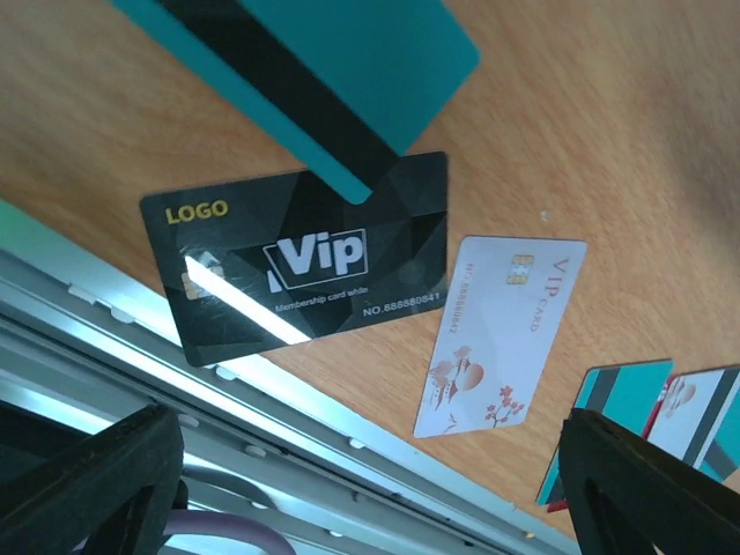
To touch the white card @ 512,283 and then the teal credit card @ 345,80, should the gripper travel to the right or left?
left

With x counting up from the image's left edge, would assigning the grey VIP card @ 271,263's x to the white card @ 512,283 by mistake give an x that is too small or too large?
too small

